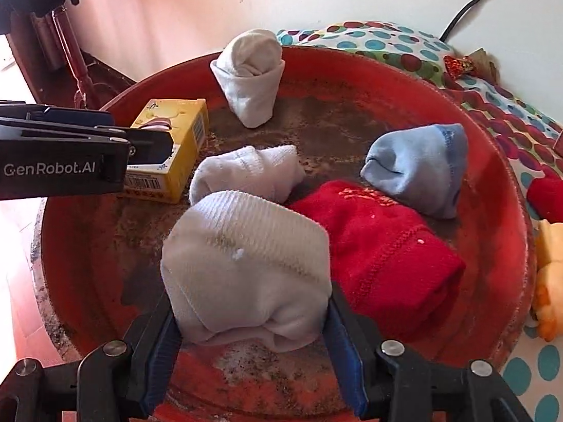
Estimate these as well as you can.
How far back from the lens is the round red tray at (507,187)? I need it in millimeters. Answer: 162 mm
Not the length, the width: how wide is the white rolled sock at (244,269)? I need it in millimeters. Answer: 54 mm
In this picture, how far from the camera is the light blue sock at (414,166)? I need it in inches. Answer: 6.5 in
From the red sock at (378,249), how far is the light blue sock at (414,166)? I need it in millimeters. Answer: 68 mm
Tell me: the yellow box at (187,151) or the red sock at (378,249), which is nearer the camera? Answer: the red sock
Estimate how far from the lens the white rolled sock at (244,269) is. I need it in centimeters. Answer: 9.1 cm
